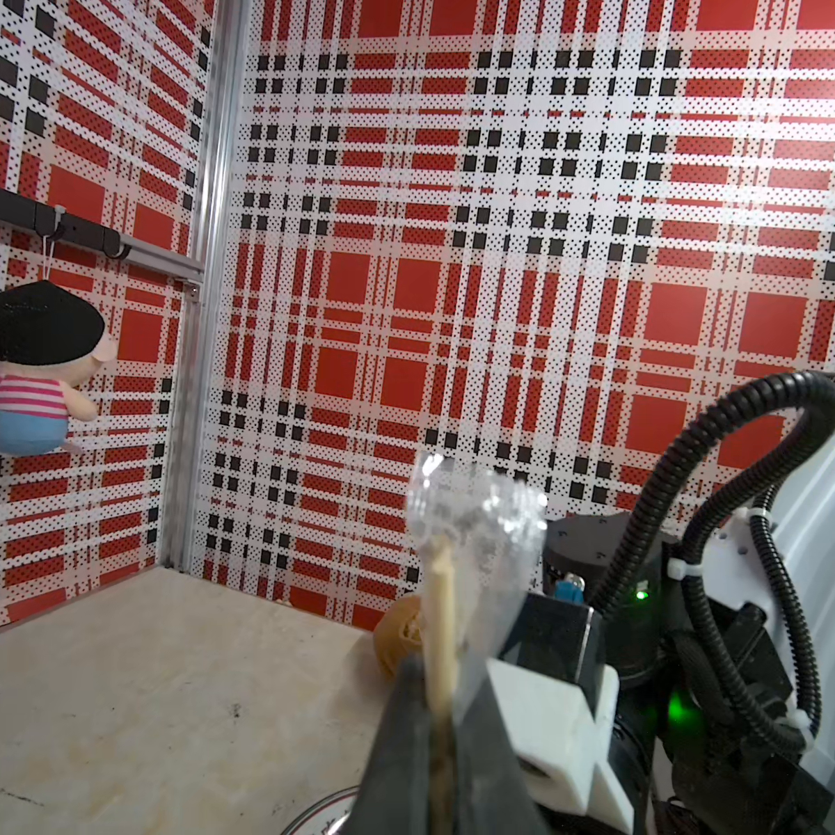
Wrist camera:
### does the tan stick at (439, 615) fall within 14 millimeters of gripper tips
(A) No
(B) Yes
(A) No

